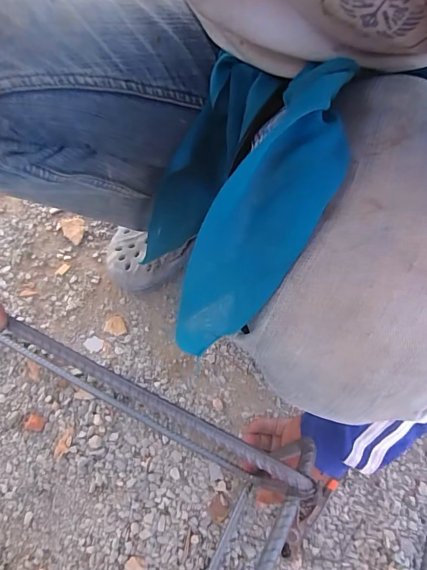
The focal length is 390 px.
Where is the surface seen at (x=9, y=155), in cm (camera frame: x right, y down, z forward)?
(-15.2, -9.6, 29.0)

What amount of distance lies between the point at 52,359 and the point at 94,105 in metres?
0.351

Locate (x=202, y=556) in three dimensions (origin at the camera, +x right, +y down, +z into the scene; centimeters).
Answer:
(-1.3, 32.1, 44.1)

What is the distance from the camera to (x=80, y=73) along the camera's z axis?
29.6cm

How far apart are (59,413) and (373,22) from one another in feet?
1.656

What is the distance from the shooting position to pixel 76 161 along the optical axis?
1.115ft

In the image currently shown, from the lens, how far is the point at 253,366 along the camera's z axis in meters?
0.547

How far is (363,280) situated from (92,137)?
0.253 meters

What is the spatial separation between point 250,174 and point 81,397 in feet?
1.411

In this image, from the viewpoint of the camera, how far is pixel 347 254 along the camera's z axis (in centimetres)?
16.7

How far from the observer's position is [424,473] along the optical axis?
1.648ft

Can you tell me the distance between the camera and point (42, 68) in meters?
0.281

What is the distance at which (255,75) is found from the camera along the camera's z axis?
0.349 metres

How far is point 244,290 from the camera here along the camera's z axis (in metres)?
0.182

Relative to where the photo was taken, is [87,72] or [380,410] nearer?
[380,410]

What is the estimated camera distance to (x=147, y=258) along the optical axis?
50.9 cm

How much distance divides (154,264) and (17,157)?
0.891ft

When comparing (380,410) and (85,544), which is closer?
(380,410)

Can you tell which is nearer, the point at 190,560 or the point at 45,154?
the point at 45,154

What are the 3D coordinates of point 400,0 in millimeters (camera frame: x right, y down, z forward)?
(88, -134, 200)

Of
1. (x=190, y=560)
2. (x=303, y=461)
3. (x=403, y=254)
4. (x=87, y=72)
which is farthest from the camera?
(x=190, y=560)

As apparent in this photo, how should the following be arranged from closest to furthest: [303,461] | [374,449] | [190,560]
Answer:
[303,461] → [374,449] → [190,560]

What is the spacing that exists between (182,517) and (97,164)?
412 millimetres
